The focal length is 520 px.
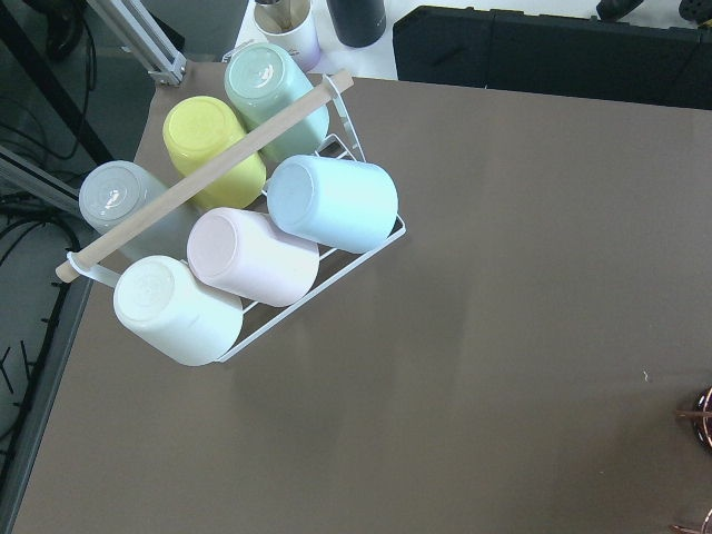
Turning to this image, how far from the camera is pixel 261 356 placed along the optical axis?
0.503 metres

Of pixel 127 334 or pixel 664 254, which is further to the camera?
pixel 127 334

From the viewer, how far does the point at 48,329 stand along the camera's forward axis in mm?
1376

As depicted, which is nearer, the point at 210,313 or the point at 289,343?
the point at 210,313

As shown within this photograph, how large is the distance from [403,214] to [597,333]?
0.209 meters

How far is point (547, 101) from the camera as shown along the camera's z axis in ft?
1.710

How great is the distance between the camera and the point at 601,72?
0.523 metres

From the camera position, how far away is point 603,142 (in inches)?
19.67

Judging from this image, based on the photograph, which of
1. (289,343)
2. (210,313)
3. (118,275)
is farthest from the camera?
(289,343)

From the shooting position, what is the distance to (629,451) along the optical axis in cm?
42.7

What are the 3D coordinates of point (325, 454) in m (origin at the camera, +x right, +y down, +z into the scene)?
(-0.028, 0.167, 0.468)

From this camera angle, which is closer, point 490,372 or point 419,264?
point 490,372

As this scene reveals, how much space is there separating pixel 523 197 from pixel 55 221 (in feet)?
4.510

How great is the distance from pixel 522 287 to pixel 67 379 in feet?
1.519

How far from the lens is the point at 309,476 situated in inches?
18.32

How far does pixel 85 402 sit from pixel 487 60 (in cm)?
54.7

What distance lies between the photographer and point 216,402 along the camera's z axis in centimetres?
49.8

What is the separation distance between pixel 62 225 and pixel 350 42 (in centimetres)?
111.6

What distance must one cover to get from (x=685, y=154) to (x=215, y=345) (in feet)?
1.504

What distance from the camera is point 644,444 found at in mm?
427

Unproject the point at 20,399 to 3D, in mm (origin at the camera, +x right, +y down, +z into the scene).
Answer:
(-873, 338, 1339)

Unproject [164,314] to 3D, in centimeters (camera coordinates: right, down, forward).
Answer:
(-13.3, 3.1, 35.8)

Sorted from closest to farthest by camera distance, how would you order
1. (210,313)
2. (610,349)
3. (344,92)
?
(210,313) < (610,349) < (344,92)
